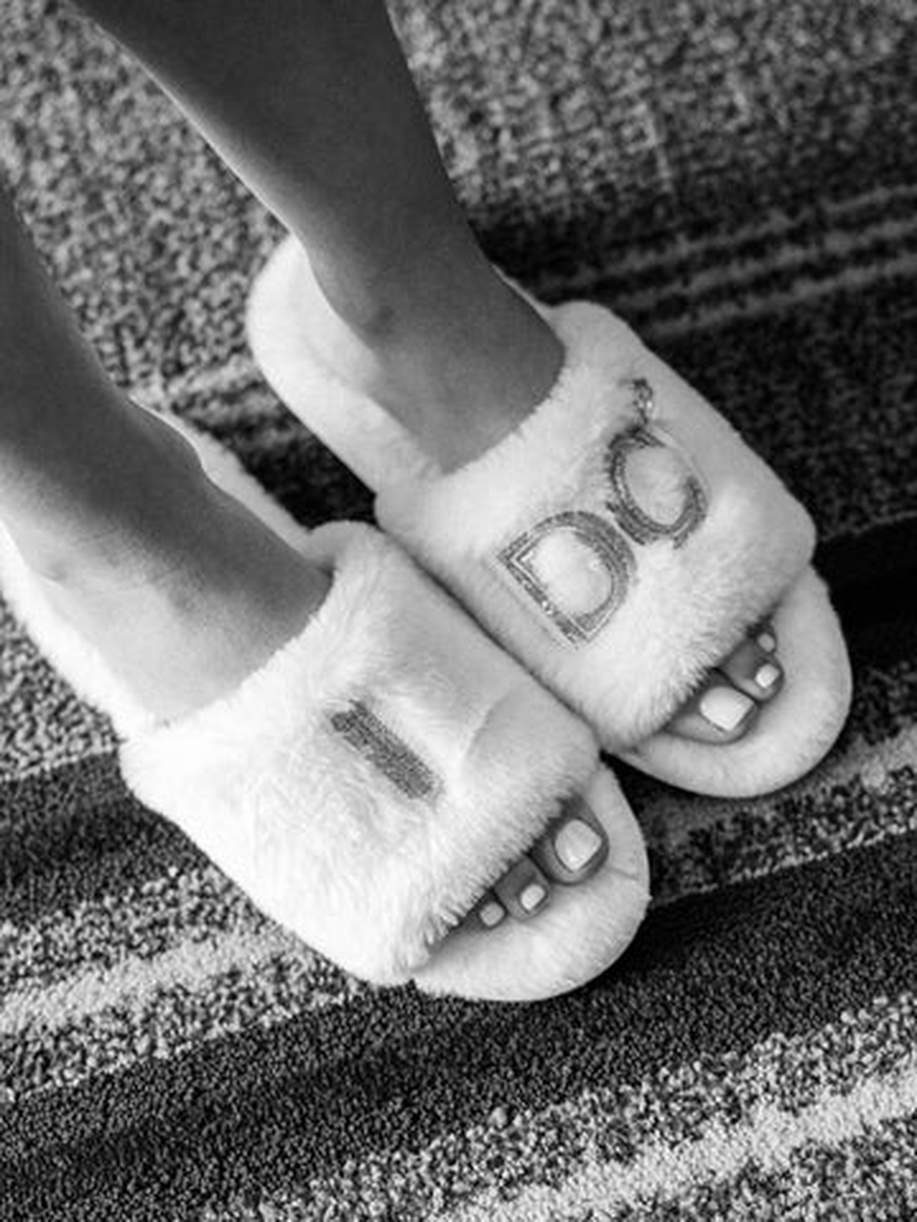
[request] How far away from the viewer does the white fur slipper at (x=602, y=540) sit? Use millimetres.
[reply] Seen from the camera, the white fur slipper at (x=602, y=540) lies at a depth of 642 millimeters.
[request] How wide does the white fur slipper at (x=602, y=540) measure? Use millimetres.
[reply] From the image, the width of the white fur slipper at (x=602, y=540) is estimated at 98 millimeters.
